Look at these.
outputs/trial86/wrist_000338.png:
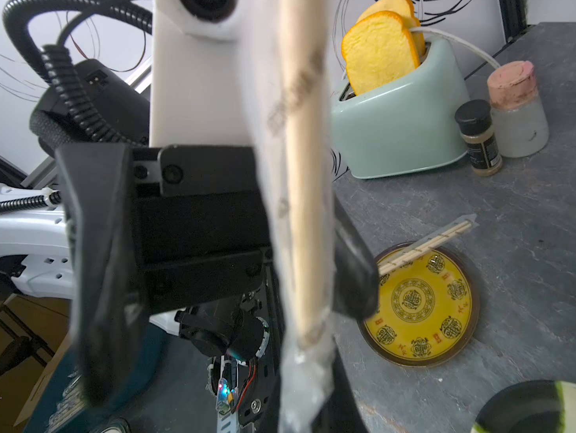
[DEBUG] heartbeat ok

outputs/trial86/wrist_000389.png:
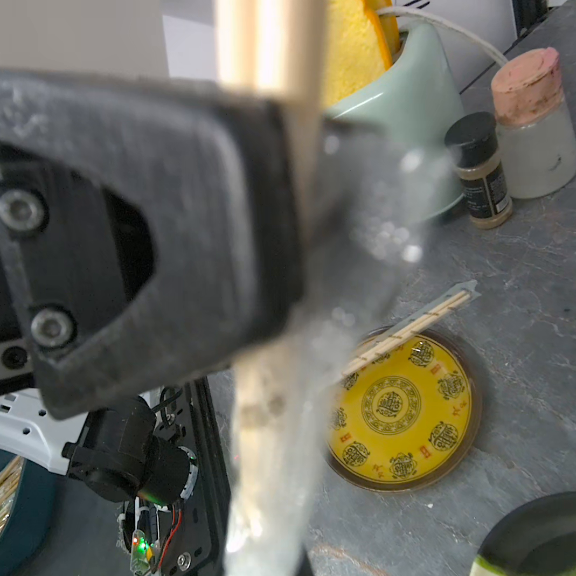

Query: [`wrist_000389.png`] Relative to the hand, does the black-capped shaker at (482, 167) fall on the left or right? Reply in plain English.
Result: Right, that's it.
